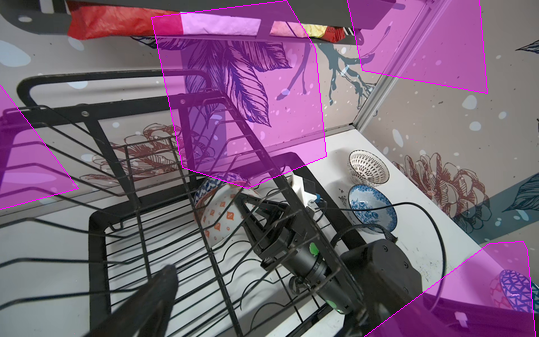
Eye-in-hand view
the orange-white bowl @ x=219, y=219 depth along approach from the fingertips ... 14.7 centimetres
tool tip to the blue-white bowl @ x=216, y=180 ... 24.4 centimetres
